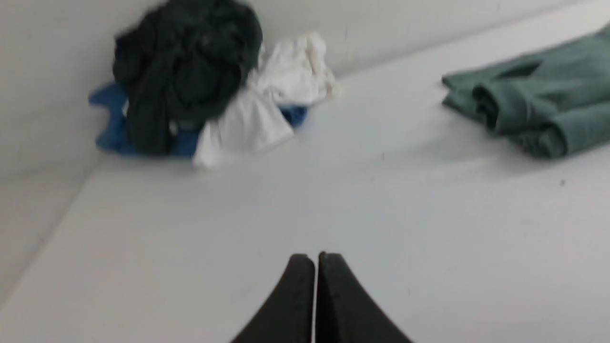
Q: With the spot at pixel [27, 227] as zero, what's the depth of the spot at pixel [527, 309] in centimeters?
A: -31.3 cm
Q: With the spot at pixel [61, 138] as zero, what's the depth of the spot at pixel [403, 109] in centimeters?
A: -19.0 cm
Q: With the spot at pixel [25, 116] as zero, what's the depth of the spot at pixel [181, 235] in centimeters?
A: -28.6 cm
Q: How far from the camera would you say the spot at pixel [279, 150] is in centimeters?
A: 57.4 cm
